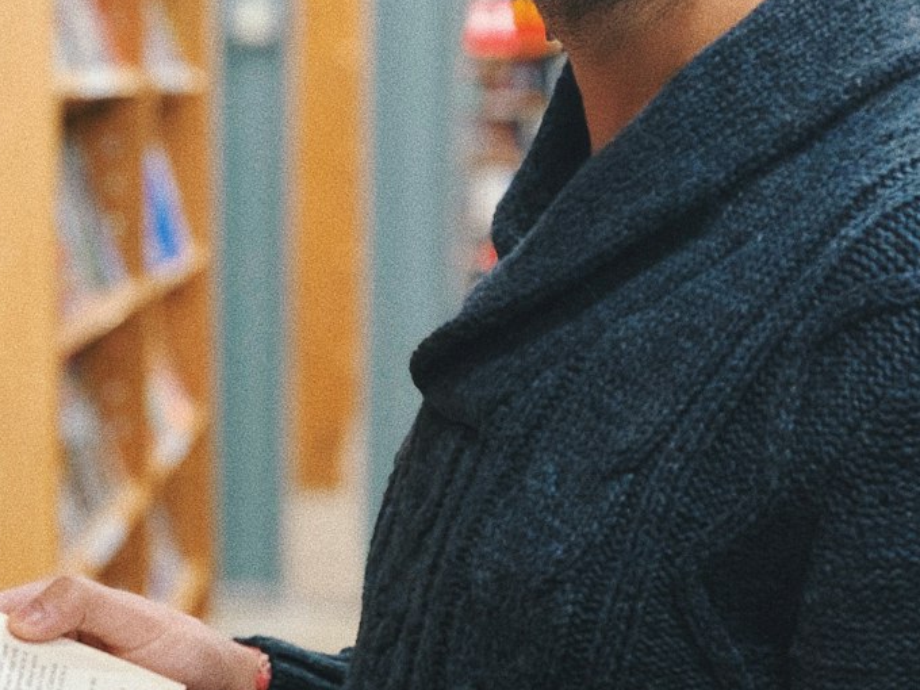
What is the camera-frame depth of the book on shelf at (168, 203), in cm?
366.4
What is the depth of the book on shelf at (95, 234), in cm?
283.4
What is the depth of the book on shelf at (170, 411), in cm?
366.6
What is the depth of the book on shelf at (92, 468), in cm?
277.5
